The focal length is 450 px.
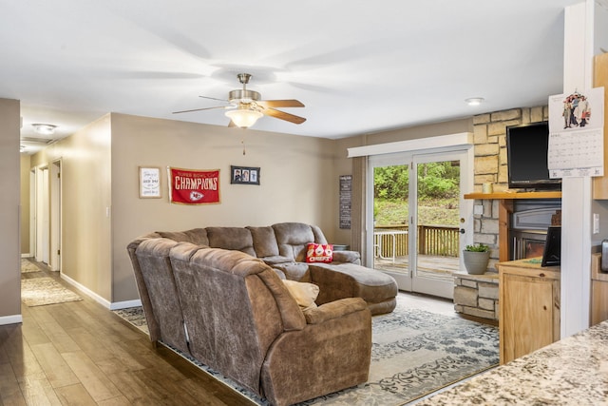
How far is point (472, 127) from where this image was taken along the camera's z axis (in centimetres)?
545

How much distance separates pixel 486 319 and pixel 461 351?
1136 mm

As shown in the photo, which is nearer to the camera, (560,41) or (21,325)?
(560,41)

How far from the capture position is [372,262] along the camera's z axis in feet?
22.3

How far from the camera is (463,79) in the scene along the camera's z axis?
3918 millimetres

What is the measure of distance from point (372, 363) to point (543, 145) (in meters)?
2.64

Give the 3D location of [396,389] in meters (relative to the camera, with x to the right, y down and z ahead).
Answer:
(0.61, 1.23, 2.99)

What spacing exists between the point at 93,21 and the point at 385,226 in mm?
4902

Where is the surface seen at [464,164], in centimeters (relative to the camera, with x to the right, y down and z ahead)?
(197, -48, 558)

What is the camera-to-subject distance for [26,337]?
418cm

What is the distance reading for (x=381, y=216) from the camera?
6.74 metres

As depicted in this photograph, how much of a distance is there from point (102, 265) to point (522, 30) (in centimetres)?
508

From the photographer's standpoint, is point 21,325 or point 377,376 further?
point 21,325

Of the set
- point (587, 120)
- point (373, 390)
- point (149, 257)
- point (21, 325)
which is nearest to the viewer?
point (587, 120)

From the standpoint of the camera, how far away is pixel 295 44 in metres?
3.10

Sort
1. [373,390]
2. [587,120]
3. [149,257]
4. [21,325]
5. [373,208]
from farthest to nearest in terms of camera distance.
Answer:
[373,208] → [21,325] → [149,257] → [373,390] → [587,120]

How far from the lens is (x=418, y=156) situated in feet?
20.1

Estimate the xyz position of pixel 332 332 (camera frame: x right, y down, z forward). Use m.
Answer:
(0.18, 0.79, 2.76)

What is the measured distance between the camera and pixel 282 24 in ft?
9.05

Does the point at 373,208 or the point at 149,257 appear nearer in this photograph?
the point at 149,257

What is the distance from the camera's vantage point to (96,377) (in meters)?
3.21

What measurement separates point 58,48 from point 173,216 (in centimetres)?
287

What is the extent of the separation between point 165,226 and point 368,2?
4062mm
